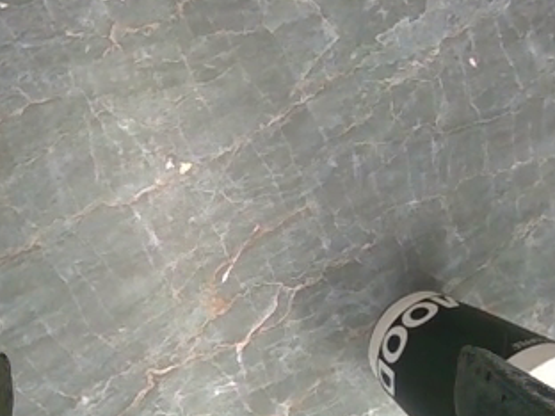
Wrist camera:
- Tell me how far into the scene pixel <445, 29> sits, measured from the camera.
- 39.5 cm
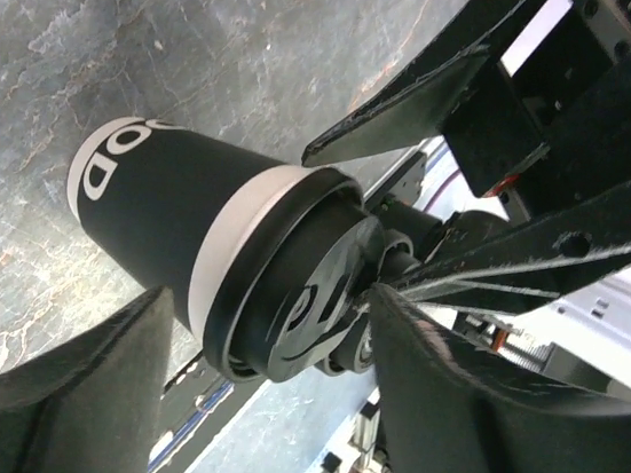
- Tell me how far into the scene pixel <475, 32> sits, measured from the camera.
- 18.9 cm
